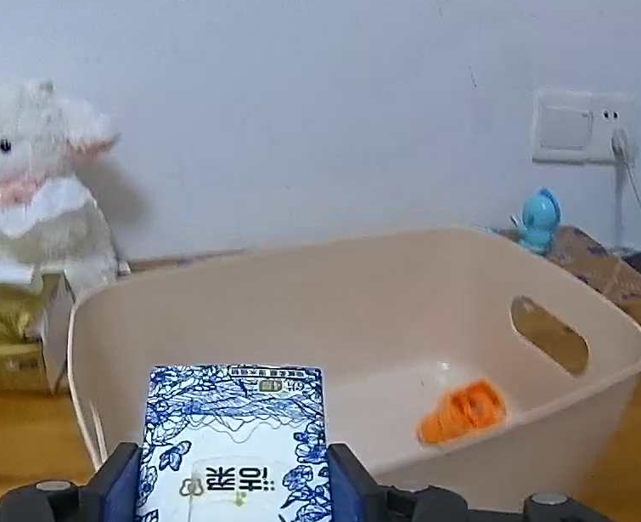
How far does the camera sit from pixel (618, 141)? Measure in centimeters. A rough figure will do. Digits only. 78
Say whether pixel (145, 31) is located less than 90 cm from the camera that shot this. yes
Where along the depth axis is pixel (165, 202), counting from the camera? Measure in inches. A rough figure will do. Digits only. 26
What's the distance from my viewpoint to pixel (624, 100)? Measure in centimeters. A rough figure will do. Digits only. 77
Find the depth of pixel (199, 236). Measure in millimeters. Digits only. 692
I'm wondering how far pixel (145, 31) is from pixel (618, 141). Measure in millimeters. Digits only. 605
